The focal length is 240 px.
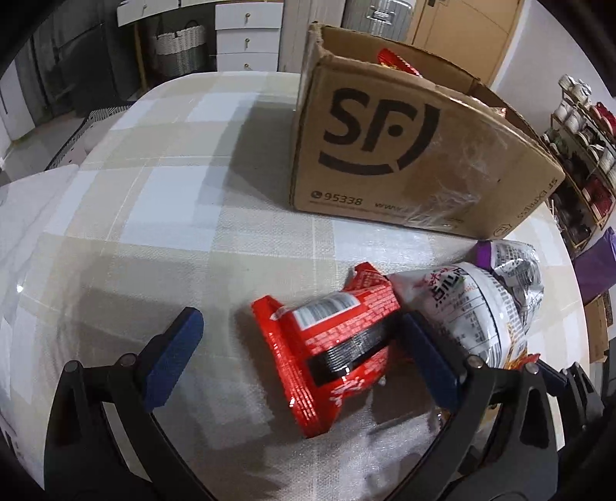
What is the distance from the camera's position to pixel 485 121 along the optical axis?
74 millimetres

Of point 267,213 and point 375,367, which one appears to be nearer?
point 375,367

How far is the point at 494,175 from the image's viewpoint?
99 mm

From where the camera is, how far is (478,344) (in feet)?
0.264

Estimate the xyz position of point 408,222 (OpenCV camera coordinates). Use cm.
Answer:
(7.8, -1.6, 16.1)

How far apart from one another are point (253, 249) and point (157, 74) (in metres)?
1.735

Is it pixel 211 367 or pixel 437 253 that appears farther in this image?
pixel 437 253

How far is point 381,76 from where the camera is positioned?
0.073 m

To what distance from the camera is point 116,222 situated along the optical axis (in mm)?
151

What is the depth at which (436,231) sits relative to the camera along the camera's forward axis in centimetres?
17.4

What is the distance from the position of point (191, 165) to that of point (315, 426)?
0.212m

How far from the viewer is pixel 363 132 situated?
0.100 metres

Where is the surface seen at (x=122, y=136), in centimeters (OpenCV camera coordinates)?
(-22.1, -13.3, 21.1)

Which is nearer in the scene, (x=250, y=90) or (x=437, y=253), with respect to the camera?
(x=437, y=253)

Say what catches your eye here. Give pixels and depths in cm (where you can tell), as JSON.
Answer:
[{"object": "basket", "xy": [179, 50]}, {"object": "red snack pack", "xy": [331, 347], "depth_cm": 9.6}, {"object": "shoe rack", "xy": [585, 147]}]

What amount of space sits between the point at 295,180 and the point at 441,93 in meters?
0.093

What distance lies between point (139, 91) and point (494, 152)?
2008 millimetres

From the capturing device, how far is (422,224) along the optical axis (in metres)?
0.160
